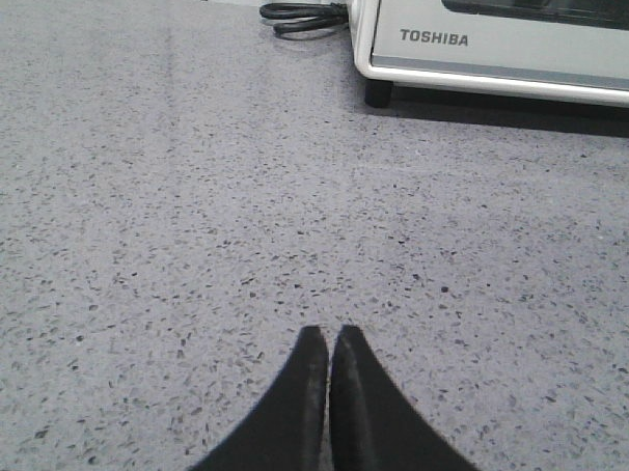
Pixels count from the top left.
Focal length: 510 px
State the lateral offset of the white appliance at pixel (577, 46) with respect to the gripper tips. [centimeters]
14.4 centimeters to the right

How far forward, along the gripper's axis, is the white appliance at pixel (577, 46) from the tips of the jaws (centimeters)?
21.2 centimeters

